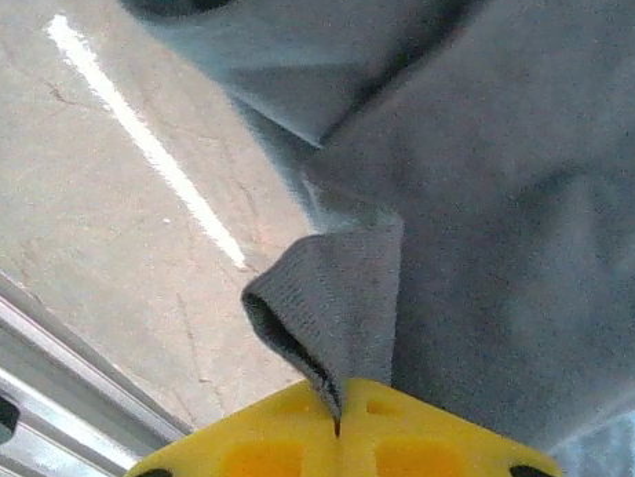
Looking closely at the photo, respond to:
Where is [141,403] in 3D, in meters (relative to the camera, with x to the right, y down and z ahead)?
(-0.075, 0.070, 0.237)

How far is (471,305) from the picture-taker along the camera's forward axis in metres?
0.18

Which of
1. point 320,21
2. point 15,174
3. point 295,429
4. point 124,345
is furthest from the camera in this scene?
point 124,345

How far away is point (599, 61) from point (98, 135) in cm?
14.9

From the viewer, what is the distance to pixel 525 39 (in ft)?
0.48

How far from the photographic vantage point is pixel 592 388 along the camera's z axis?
0.20 metres

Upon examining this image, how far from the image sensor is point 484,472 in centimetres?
6.3

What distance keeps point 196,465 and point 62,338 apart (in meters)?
0.16

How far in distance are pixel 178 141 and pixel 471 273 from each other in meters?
0.10

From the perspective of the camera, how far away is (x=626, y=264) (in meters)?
0.19

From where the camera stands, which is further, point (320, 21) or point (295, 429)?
point (320, 21)

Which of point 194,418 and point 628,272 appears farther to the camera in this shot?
point 194,418

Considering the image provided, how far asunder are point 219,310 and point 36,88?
10.0 cm

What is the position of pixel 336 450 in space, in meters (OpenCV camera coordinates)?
(0.002, 0.026, 0.069)

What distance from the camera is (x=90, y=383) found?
223mm

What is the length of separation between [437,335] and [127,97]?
0.12 metres

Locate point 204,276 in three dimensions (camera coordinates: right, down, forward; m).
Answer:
(-0.040, 0.013, 0.194)

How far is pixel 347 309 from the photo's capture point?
9.9 cm

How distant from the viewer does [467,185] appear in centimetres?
17.0

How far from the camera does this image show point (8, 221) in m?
0.17

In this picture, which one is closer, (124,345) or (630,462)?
(124,345)

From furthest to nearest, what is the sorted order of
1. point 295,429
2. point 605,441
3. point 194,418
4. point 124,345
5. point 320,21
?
point 605,441, point 194,418, point 124,345, point 320,21, point 295,429

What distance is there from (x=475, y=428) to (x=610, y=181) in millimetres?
140
